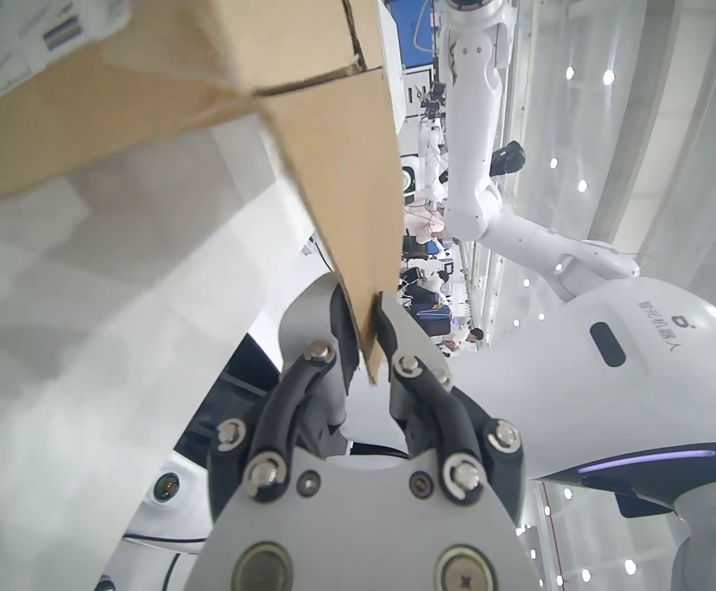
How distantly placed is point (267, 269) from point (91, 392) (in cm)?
21.6

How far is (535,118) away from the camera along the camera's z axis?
17.779 ft

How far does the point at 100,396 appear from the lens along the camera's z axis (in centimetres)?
16.1

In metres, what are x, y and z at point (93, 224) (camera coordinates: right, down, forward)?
(-0.173, -0.045, 0.159)

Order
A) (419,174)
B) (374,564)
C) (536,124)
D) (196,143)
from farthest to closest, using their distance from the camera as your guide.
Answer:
(536,124) > (419,174) > (196,143) > (374,564)

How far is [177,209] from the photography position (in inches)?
8.64

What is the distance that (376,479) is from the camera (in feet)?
0.19

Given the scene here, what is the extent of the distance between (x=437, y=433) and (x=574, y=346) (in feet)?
1.30

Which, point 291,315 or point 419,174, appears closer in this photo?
point 291,315

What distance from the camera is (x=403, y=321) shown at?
0.366 feet

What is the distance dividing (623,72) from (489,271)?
14.517 ft

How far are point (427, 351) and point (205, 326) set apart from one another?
23.1 centimetres

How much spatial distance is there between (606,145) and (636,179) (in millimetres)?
883

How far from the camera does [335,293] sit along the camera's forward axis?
114 mm

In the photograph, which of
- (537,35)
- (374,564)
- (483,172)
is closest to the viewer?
(374,564)

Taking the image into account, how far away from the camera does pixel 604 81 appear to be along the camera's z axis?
12.744 ft

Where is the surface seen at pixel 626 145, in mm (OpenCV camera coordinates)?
(4140, -2381, 3875)

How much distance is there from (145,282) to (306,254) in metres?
1.71

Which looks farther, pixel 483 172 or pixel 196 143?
pixel 483 172

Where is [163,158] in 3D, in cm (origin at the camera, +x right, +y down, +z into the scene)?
(-16.3, -11.1, 20.6)

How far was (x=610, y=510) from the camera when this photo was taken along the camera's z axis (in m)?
3.74

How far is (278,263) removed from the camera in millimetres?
371
